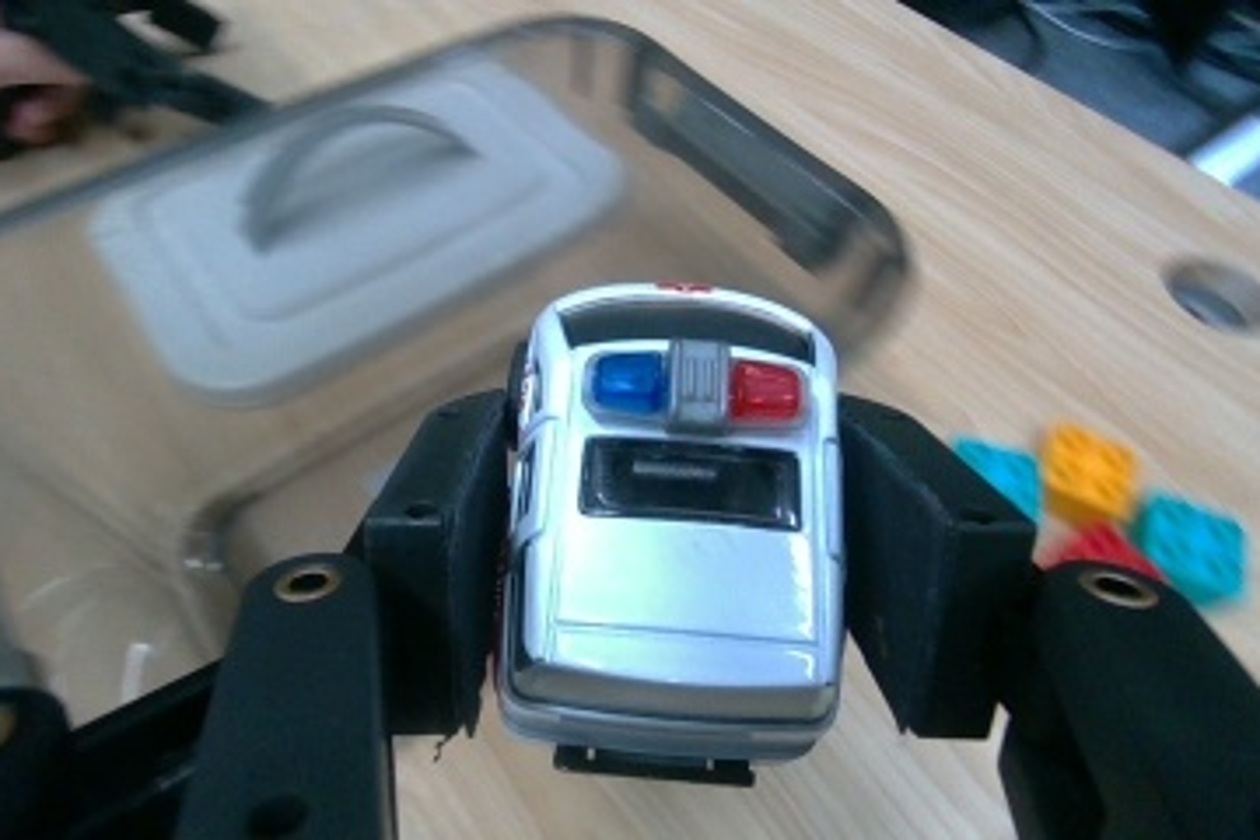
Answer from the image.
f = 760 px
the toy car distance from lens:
3.2in
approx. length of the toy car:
2.4in
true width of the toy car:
1.5in
